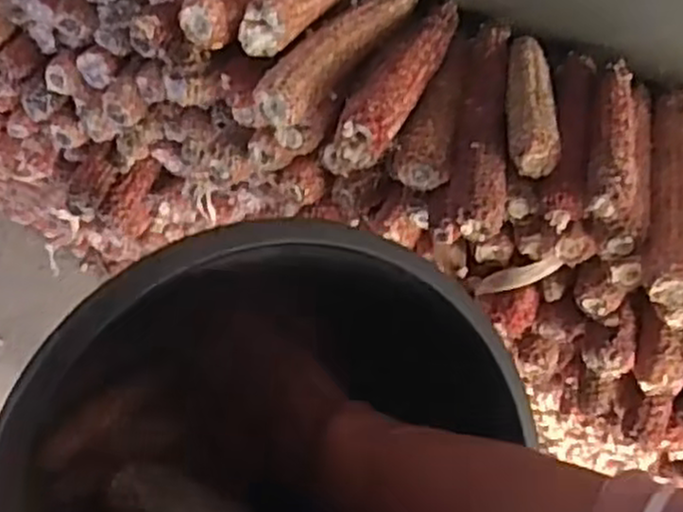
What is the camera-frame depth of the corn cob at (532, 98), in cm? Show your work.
Opposite edges: (527, 36), (536, 179)
Actual size across the line of sight ≈ 8.5 cm
Size in the image = √((536 − 527)² + (179 − 36)²) = 143 px
Focal length ≈ 750 px
Distance from the camera = focal length × actual size ÷ size in the image = 750 × 8.5 ÷ 143 = 44.6 cm
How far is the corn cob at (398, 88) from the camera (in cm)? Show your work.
Opposite edges: (447, 1), (337, 174)
Actual size across the line of sight ≈ 12.0 cm
Size in the image = √((447 − 337)² + (174 − 1)²) = 205 px
Distance from the camera = focal length × actual size ÷ size in the image = 750 × 12.0 ÷ 205 = 43.9 cm
